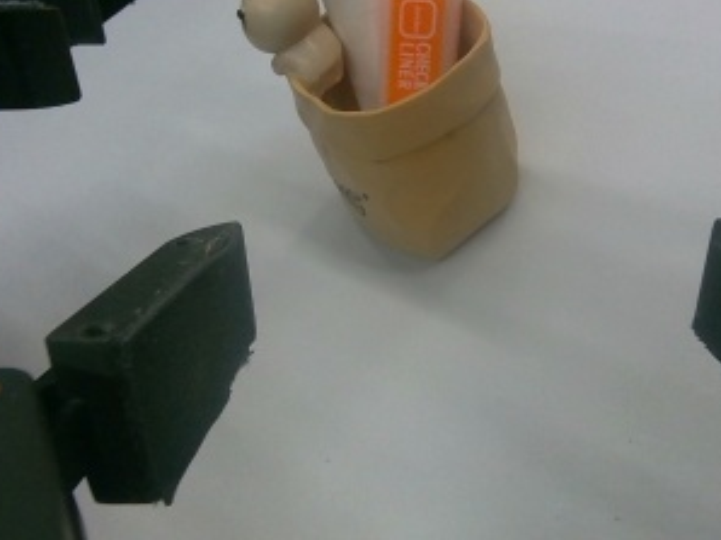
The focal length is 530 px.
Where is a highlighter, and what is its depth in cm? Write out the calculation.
Pixel: (422, 10)
Edge pixels: (383, 31), (458, 31)
Size in pixels = 458 - 383 = 75 px
Actual size ≈ 2.4 cm
Distance from the camera = focal length * actual size / size in pixels = 530 * 2.4 / 75 = 17.0 cm
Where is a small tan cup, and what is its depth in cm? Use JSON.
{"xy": [417, 156], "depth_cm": 16.8}
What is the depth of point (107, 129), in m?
0.346
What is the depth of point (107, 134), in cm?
34.2
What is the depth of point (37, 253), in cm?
28.2
